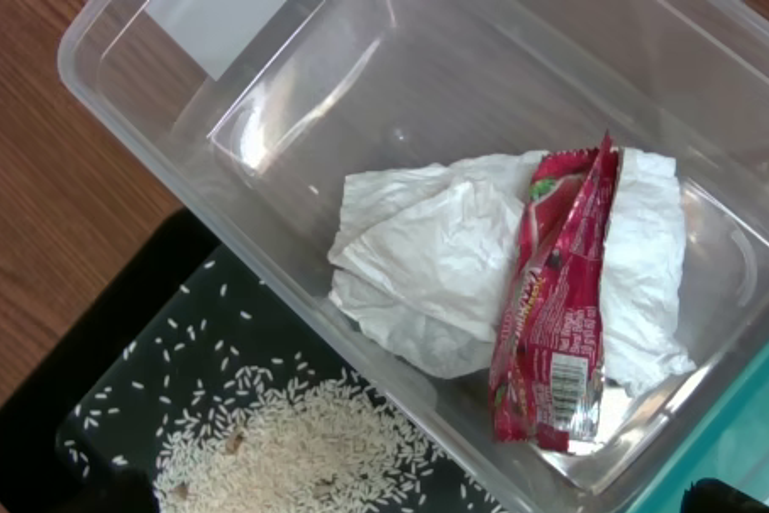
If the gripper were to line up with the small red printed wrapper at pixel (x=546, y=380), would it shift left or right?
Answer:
right
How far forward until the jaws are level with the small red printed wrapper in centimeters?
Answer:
13.0
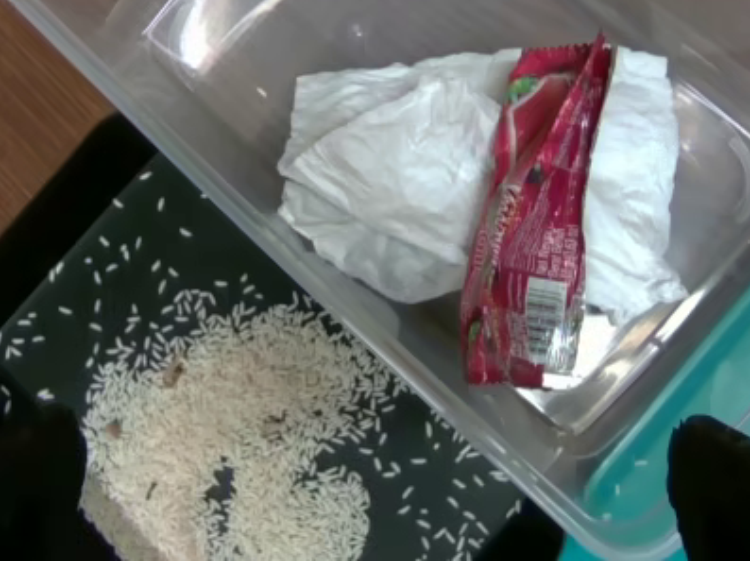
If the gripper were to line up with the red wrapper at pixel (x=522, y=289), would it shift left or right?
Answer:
right
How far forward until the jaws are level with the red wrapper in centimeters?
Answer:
13.3
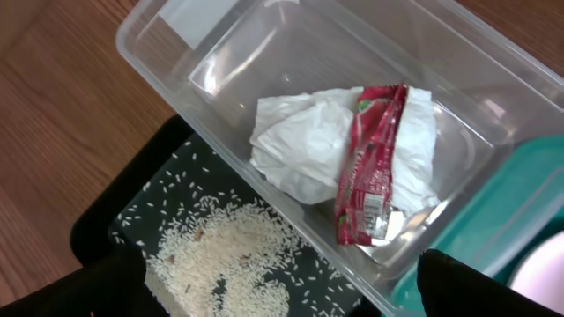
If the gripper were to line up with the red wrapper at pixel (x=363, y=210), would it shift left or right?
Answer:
right
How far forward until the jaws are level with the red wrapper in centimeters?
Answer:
12.5
